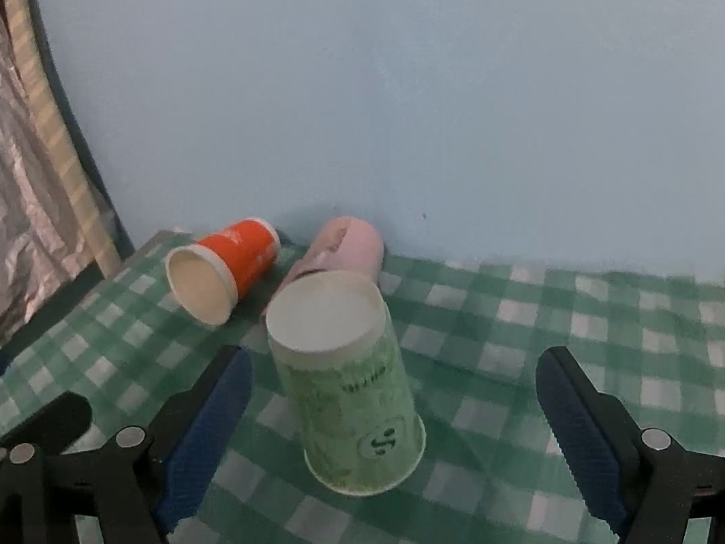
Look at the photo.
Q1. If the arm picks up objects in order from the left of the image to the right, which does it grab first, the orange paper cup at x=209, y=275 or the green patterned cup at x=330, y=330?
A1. The orange paper cup.

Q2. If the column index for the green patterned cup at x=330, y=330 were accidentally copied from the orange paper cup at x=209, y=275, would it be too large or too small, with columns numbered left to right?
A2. Too small.

